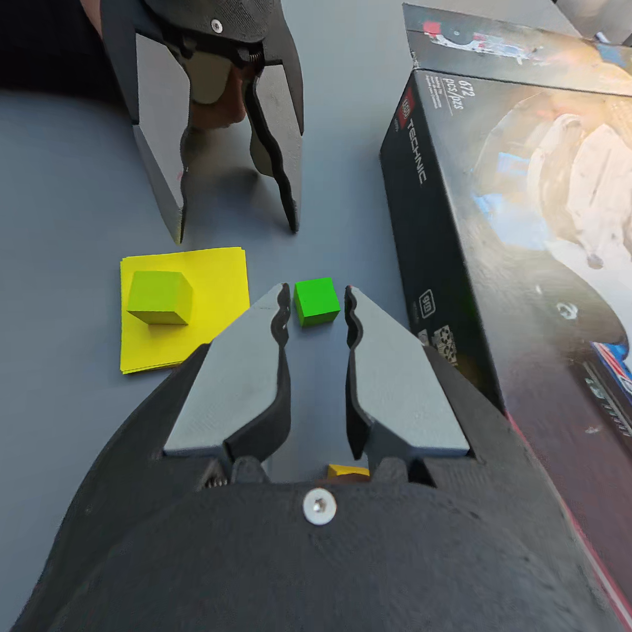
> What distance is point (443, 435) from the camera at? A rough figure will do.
7 cm
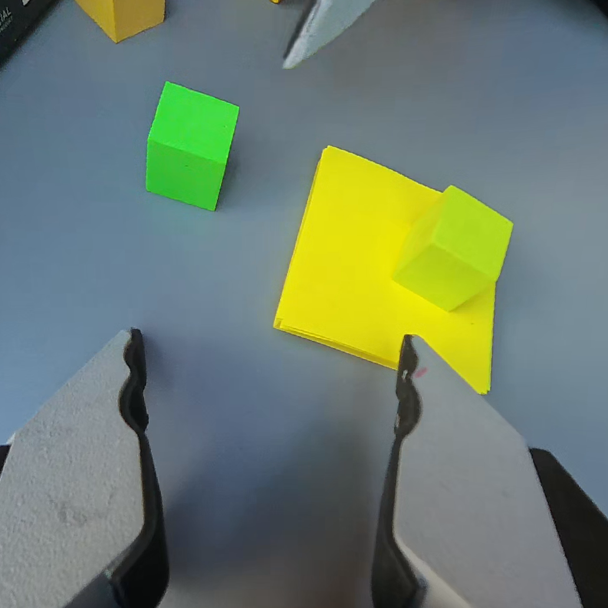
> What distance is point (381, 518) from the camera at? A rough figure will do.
7 cm
